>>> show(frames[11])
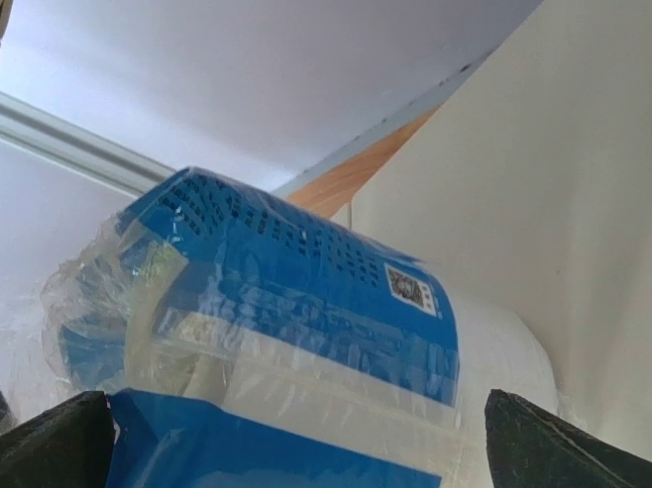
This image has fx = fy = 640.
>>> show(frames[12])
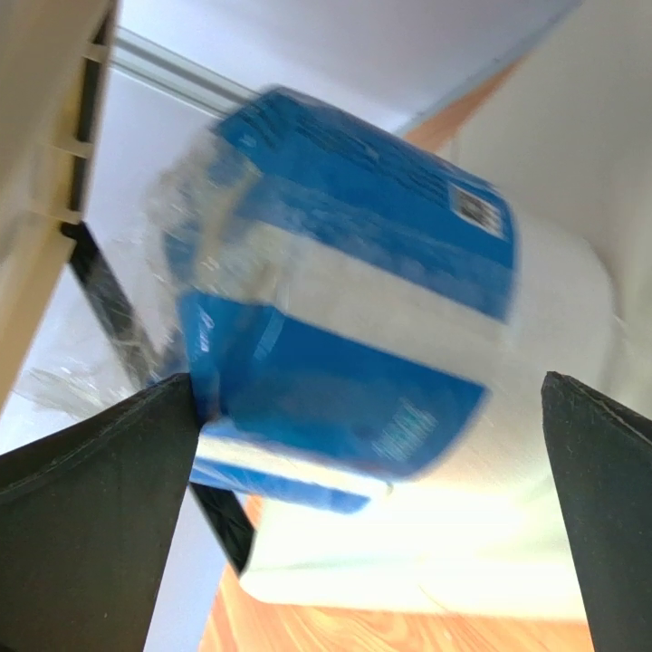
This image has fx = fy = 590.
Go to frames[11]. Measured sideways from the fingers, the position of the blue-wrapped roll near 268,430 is 6 millimetres to the left.
